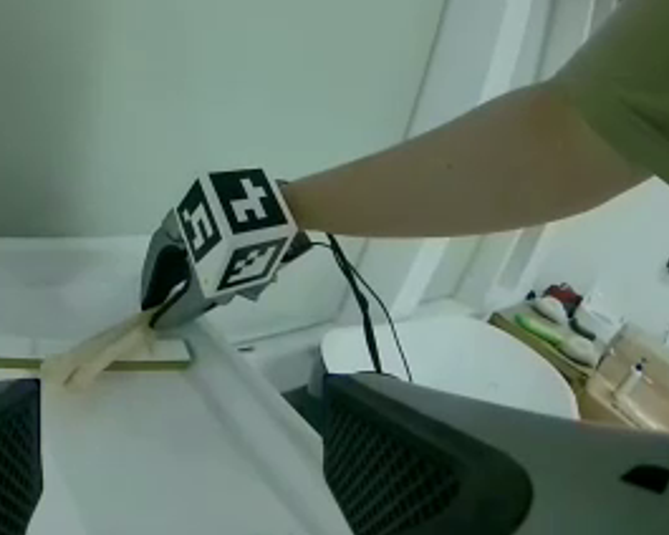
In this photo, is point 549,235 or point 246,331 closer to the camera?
point 246,331

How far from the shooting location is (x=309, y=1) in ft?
1.955

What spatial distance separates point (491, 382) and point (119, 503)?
4.439ft

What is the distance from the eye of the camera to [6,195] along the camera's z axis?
1.234 feet

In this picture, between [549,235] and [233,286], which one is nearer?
[233,286]

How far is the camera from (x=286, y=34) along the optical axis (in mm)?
596

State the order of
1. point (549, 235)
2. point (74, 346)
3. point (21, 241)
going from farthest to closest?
point (549, 235) > point (21, 241) > point (74, 346)

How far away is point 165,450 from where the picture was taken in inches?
11.13

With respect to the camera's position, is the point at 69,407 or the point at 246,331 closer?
the point at 69,407

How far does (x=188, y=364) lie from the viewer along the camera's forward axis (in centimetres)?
36.8

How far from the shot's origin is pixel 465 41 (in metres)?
0.954

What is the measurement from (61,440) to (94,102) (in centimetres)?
42.0

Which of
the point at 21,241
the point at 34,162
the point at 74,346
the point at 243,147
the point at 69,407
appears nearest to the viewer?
the point at 69,407

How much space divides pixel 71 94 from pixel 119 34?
10.8 centimetres

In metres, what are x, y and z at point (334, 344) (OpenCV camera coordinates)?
(0.003, 0.169, 0.869)

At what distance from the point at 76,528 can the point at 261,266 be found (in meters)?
0.232

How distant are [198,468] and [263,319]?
714 mm

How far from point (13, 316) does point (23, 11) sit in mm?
366

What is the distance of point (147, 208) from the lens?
1.848ft

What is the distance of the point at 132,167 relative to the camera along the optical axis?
0.505 metres

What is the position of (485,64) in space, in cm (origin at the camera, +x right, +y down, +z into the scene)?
(42.6, -50.5, 94.4)

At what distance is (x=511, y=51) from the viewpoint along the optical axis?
3.321ft

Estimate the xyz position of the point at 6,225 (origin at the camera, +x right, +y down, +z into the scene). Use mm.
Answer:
(-443, -41, 394)
